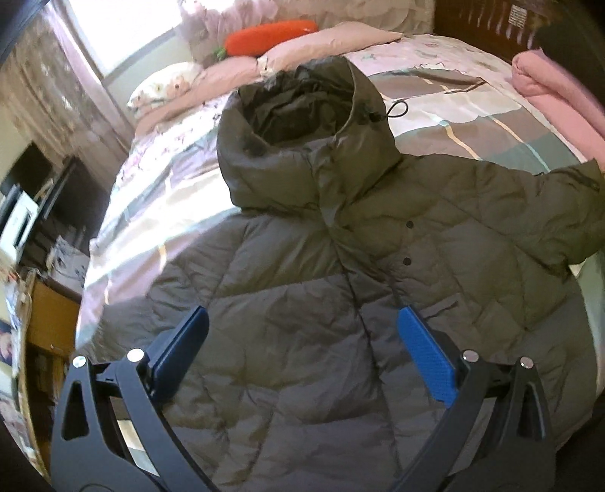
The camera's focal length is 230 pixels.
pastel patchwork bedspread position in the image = x=472, y=113
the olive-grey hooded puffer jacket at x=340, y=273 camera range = 11.0 in
